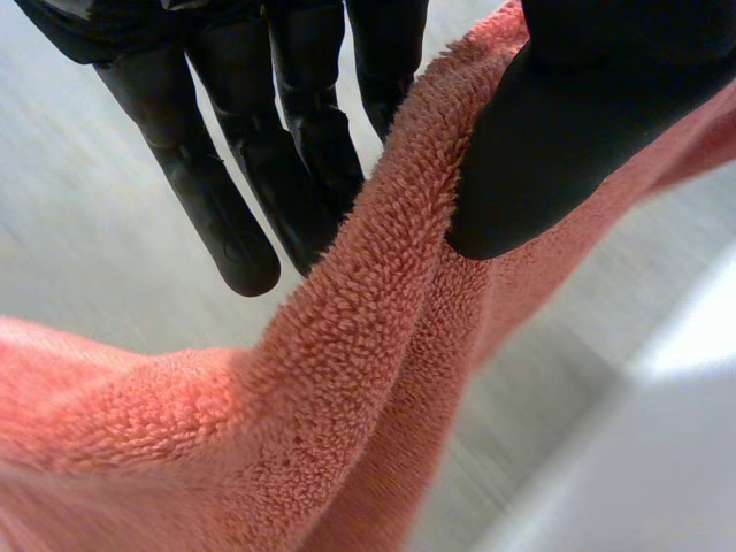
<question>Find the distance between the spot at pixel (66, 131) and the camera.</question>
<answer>64.9 cm from the camera.</answer>
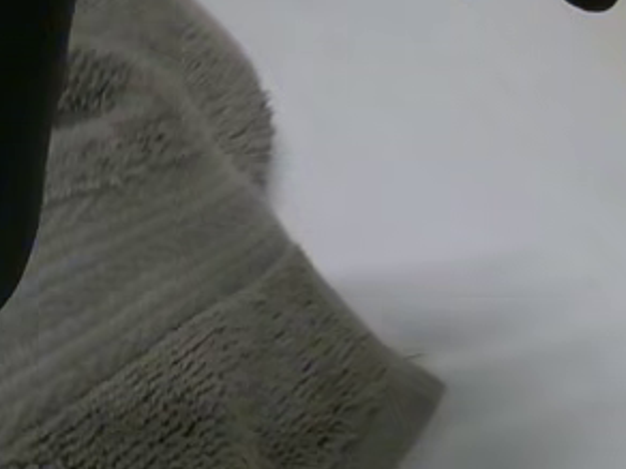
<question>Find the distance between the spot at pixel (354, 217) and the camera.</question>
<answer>29.0 cm from the camera.</answer>
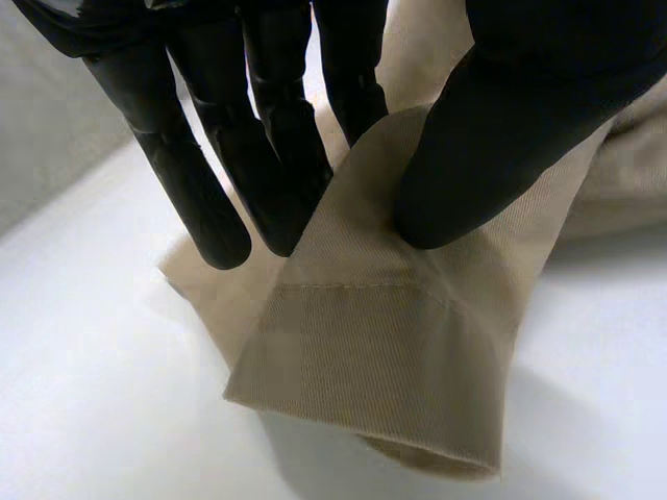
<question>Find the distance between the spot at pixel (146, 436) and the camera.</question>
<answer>18.6 cm from the camera.</answer>
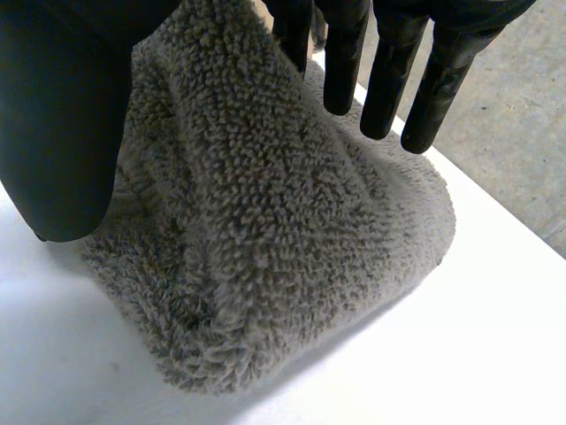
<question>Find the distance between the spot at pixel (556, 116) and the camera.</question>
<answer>51.5 cm from the camera.</answer>
